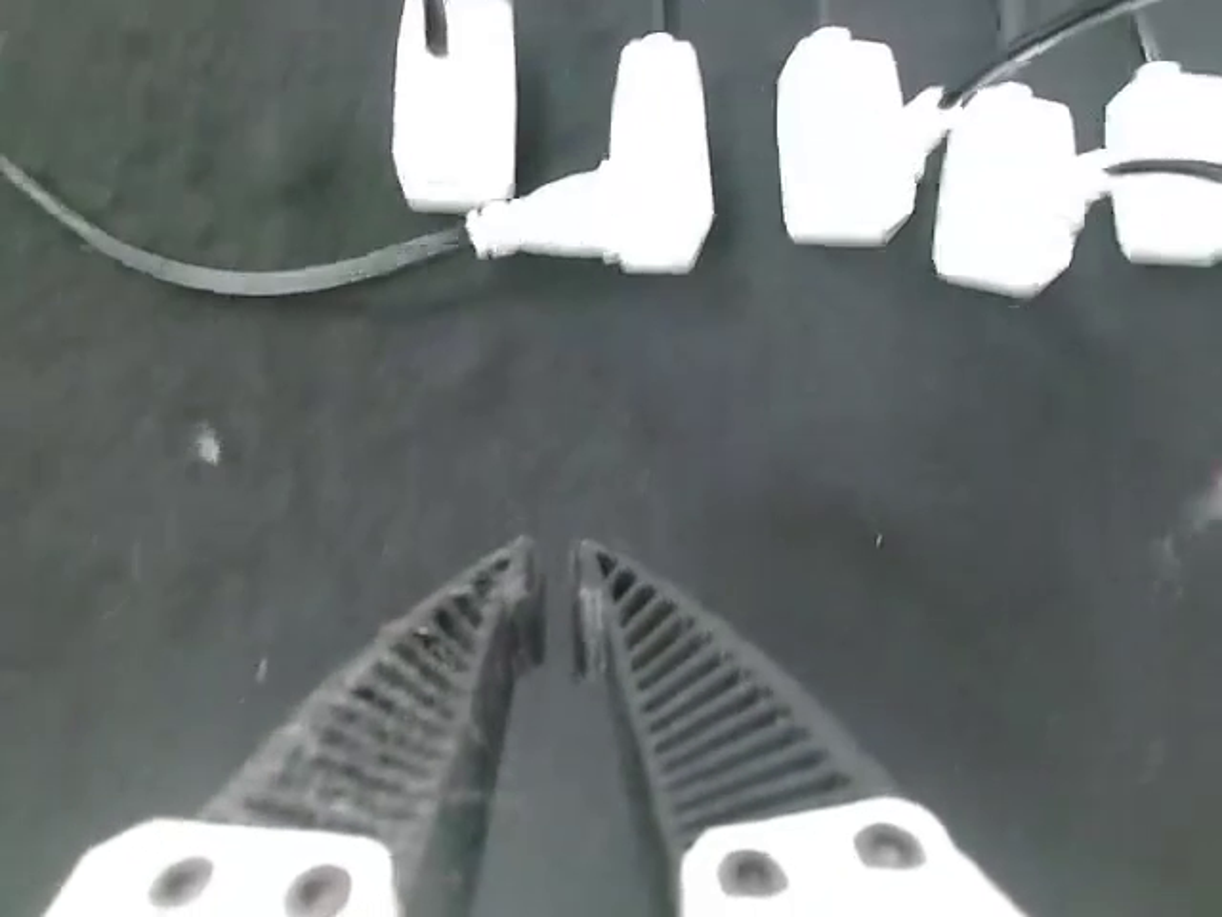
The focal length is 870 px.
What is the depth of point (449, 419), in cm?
21.4
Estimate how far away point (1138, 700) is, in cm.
21.8
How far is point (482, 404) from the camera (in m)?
0.216
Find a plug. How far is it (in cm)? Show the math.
Position in the image: (455, 77)
Edge pixels: (394, 106), (514, 106)
Span in pixels = 514 - 394 = 120 px
True span: about 2.8 cm
Depth = focal length * true span / span in pixels = 870 * 2.8 / 120 = 20.3 cm
